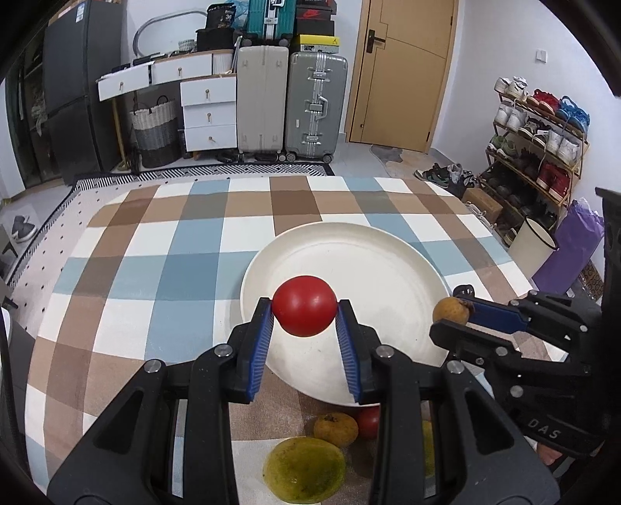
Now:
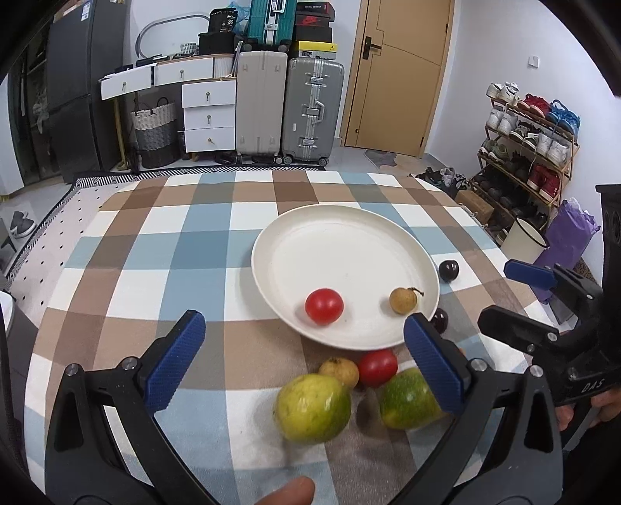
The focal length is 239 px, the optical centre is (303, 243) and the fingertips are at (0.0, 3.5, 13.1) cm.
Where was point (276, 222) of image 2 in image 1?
[272, 245]
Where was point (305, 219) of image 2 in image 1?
[305, 239]
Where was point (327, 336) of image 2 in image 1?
[324, 391]
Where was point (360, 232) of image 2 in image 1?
[367, 252]
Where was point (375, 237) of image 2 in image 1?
[384, 258]
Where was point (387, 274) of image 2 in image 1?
[396, 302]
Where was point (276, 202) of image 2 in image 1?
[273, 216]
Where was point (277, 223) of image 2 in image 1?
[273, 246]
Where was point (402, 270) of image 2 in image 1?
[412, 296]
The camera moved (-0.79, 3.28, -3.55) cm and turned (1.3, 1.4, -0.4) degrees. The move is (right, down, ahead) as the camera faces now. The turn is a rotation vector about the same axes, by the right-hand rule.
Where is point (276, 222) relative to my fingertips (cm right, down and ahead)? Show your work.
In image 1: (272, 245)
Lens distortion: small
Corrected for the turn = (272, 245) rotated by (-1.3, -1.4, 0.4) degrees = (266, 250)
Disparity in y = 250 - 222 = 28 px
Pixels from centre = 250 - 243 = 7 px
Depth = (focal length × move down - pixels from centre × move ahead) / disparity = (239 × 3.28 - 7 × (-3.55)) / 28 = (783.92 - (-24.85)) / 28 = 808.77 / 28 = 28.9 cm
Right of the camera = (x - centre x) × depth / focal length = (276 - 303) × 28.9 / 239 = -3.3 cm
Down from the camera = (y - centre y) × depth / focal length = (222 - 243) × 28.9 / 239 = -2.5 cm
Offset = (right, down, depth) - fingertips = (-3.3, -2.5, 28.9) - (0.0, 3.5, 13.1) = (-3.3, -6.0, 15.8) cm
Would the fingertips close on that exact spot? no
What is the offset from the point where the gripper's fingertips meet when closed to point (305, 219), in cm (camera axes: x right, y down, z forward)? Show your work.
In image 1: (305, 239)
Lens distortion: small
Corrected for the turn = (305, 239) rotated by (-1.3, -1.4, 0.4) degrees = (299, 244)
Disparity in y = 244 - 219 = 25 px
Pixels from centre = 244 - 243 = 1 px
Depth = (focal length × move down - pixels from centre × move ahead) / disparity = (239 × 3.28 - 1 × (-3.55)) / 25 = (783.92 - (-3.55)) / 25 = 787.47 / 25 = 31.5 cm
Right of the camera = (x - centre x) × depth / focal length = (305 - 303) × 31.5 / 239 = 0.3 cm
Down from the camera = (y - centre y) × depth / focal length = (219 - 243) × 31.5 / 239 = -3.2 cm
Offset = (right, down, depth) - fingertips = (0.3, -3.2, 31.5) - (0.0, 3.5, 13.1) = (0.3, -6.7, 18.4) cm
Would the fingertips close on that exact spot? no
